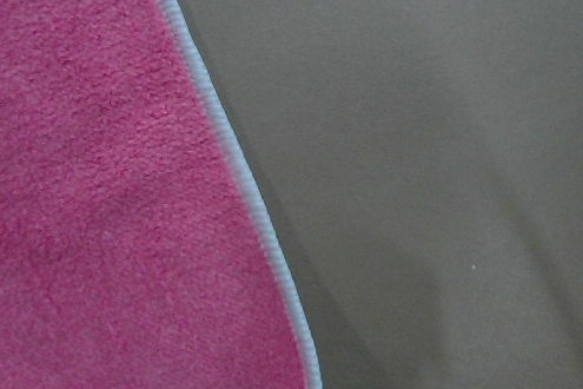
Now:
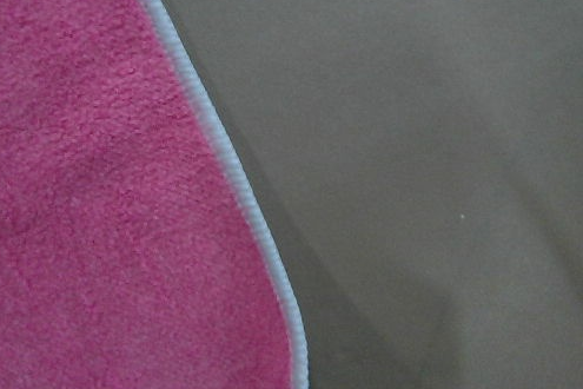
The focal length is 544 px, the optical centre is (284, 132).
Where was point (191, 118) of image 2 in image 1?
[220, 160]
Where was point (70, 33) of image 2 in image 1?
[109, 74]
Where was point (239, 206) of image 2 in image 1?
[262, 247]
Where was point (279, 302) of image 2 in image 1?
[296, 342]
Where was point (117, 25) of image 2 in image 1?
[154, 68]
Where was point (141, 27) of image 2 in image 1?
[177, 72]
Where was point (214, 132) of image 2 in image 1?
[242, 175]
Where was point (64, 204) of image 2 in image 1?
[95, 237]
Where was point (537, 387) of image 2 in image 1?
out of view
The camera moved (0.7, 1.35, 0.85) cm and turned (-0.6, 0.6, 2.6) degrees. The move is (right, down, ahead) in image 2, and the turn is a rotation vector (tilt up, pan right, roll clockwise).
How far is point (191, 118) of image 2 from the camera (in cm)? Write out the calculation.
Match in image 1: (220, 160)
Lens distortion: small
Corrected for the turn = (220, 160) rotated by (0.6, -0.6, -2.6) degrees = (215, 157)
Disparity in y = 157 - 118 = 39 px
Pixels from centre = 157 - 132 = 25 px
Depth = (focal length * move down - pixels from centre * move ahead) / disparity = (544 * 1.35 - 25 * 0.85) / 39 = (734.4 - 21.25) / 39 = 713.15 / 39 = 18.3 cm
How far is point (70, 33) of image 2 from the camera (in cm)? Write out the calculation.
Match in image 1: (109, 74)
Lens distortion: small
Corrected for the turn = (109, 74) rotated by (0.6, -0.6, -2.6) degrees = (100, 76)
Disparity in y = 76 - 33 = 43 px
Pixels from centre = 76 - 132 = -56 px
Depth = (focal length * move down - pixels from centre * move ahead) / disparity = (544 * 1.35 - (-56) * 0.85) / 43 = (734.4 - (-47.6)) / 43 = 782 / 43 = 18.2 cm
